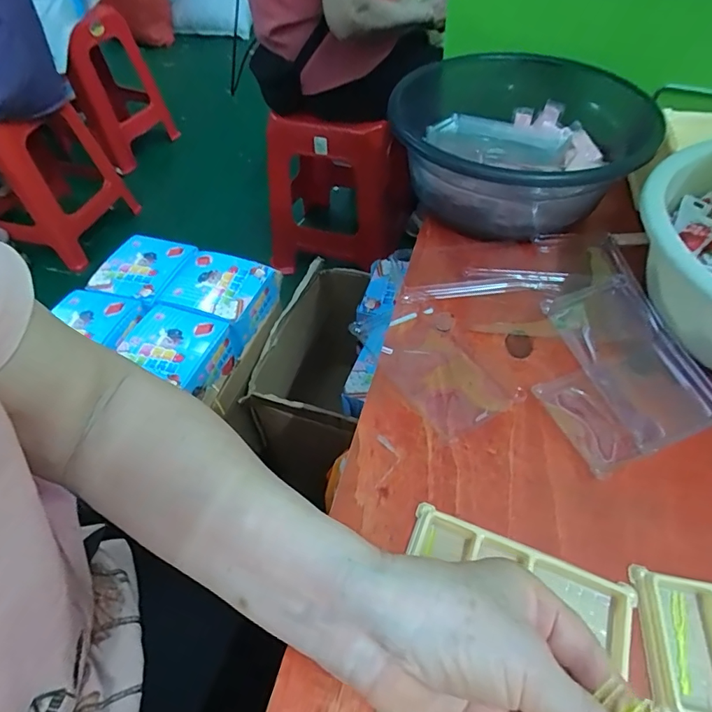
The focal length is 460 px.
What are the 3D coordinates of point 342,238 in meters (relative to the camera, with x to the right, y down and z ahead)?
(-0.040, -0.348, 1.357)

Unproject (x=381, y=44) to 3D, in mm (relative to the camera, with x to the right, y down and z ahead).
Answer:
(44, -538, 790)

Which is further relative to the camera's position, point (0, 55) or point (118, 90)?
point (118, 90)

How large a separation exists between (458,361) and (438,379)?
25 millimetres

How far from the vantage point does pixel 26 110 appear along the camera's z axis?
3.725 feet

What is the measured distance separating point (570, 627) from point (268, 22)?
43.63 inches

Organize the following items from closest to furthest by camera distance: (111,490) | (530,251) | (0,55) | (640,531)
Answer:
(111,490), (640,531), (530,251), (0,55)

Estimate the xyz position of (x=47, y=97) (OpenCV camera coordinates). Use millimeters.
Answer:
(-806, -676, 1196)

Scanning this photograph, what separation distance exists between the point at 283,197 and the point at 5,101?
0.693 m

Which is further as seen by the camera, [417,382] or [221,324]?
[221,324]

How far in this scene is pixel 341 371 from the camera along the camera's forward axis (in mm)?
1165

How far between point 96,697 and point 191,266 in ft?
2.336

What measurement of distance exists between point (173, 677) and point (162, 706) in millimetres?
23

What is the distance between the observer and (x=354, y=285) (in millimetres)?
987

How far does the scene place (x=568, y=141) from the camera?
20.27 inches

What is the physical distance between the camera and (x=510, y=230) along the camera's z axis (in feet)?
1.541

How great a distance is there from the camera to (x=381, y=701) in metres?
0.194

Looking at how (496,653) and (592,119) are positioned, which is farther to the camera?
(592,119)

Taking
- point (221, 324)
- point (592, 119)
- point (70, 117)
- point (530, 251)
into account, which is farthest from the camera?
point (70, 117)

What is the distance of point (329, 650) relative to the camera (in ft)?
0.656

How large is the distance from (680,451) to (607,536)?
0.294ft

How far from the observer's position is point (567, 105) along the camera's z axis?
1.763 ft

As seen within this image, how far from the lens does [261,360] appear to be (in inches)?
31.50
